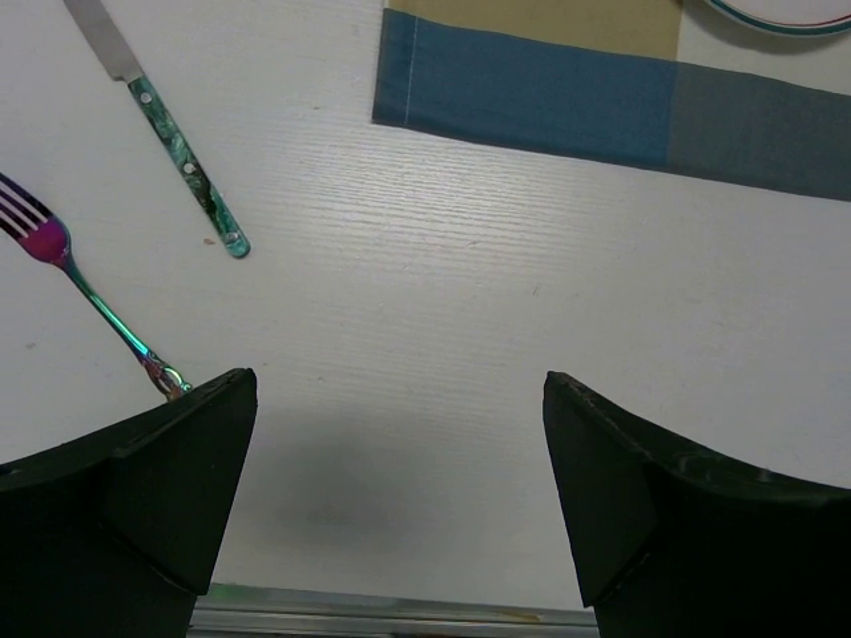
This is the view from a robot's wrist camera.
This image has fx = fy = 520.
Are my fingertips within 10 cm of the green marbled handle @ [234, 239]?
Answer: No.
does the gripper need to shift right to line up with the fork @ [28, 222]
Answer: No.
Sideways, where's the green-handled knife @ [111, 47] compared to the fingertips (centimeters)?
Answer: Something like 17 cm to the left.
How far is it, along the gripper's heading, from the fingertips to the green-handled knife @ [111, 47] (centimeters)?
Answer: Approx. 23 cm.
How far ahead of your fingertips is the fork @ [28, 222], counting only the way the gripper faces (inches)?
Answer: 6 in in the pointing direction.
